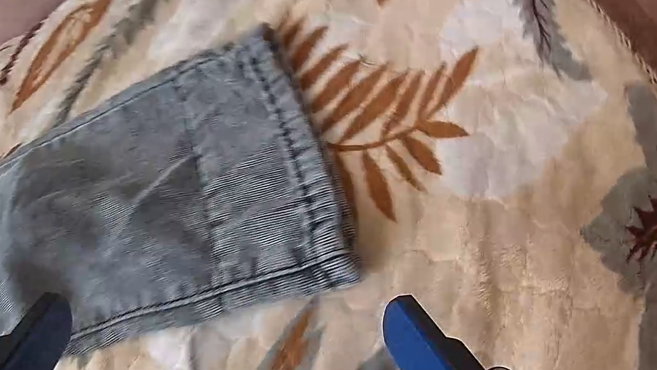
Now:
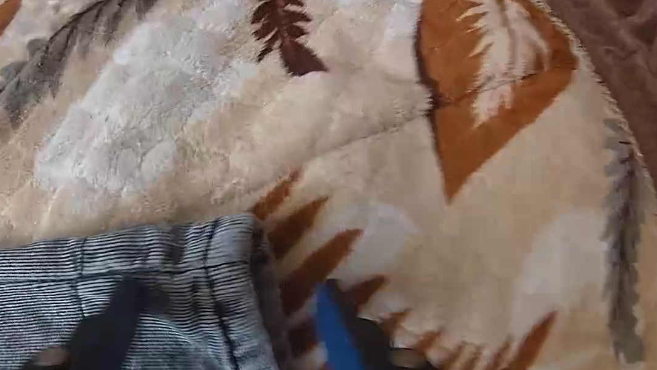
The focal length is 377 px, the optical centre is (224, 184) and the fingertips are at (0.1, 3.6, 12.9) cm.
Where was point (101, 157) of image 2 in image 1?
[186, 36]
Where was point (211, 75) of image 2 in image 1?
out of view
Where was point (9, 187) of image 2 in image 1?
[131, 69]
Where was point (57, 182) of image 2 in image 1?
[161, 55]
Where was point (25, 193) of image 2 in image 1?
[142, 67]
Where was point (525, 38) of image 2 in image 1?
out of view
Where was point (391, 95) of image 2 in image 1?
out of view
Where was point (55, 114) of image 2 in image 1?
[154, 31]
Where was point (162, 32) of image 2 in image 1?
out of view
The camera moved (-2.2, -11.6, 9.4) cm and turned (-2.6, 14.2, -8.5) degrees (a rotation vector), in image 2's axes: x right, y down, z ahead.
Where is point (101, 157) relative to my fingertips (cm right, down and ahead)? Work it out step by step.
Same point in image 1: (186, 36)
Lens distortion: too large to triangulate
Depth ~ 15.1 cm
Right of the camera ~ -5.1 cm
Down from the camera ~ -1.2 cm
Offset = (right, down, depth) - fingertips = (-5.1, -1.2, 15.1) - (0.1, 3.6, 12.9) = (-5.2, -4.8, 2.2) cm
Between the fingers? no
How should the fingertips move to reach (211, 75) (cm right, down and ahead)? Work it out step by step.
Same point in image 1: out of view, so can't triangulate
Depth ~ 15.9 cm
Right of the camera ~ -0.6 cm
Down from the camera ~ -4.8 cm
Offset = (right, down, depth) - fingertips = (-0.6, -4.8, 15.9) - (0.1, 3.6, 12.9) = (-0.7, -8.4, 3.0) cm
Between the fingers? no
